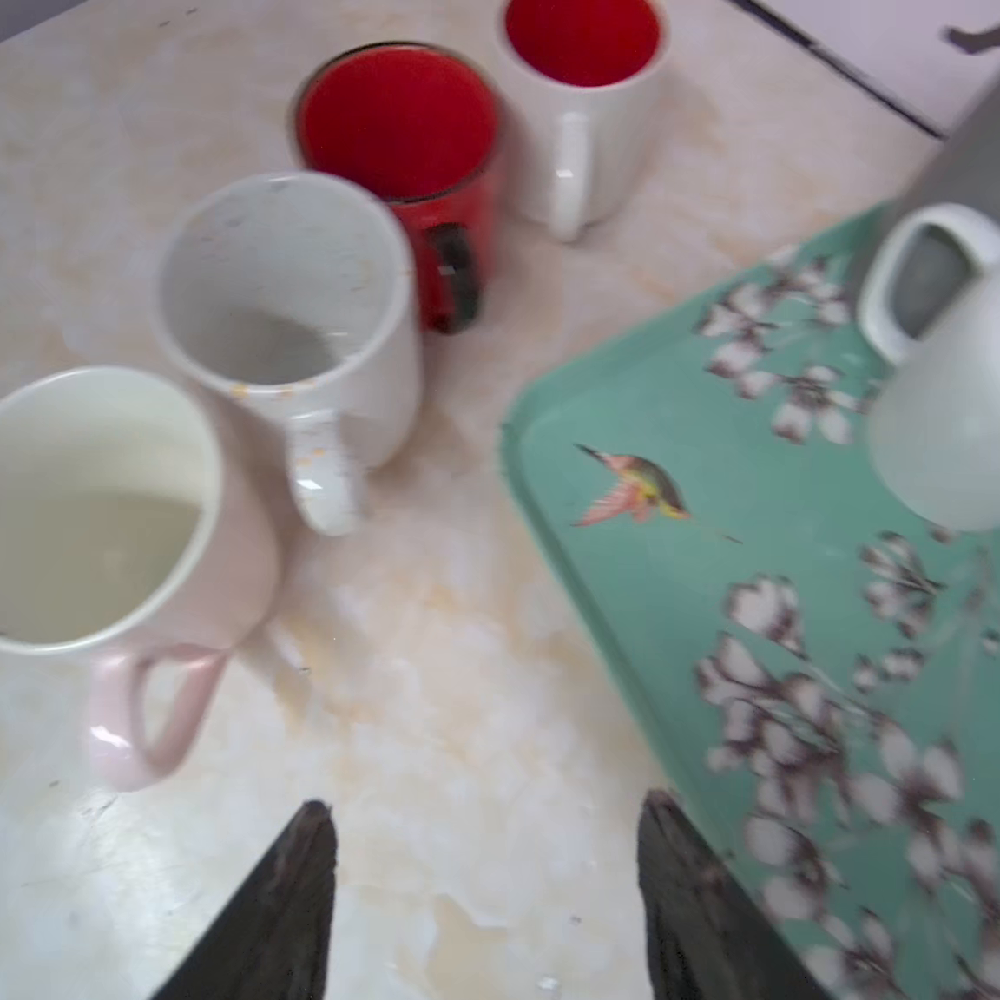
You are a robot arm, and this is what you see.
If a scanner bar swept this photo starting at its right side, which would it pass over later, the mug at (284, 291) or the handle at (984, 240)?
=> the mug
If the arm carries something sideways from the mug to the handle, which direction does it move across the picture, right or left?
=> right
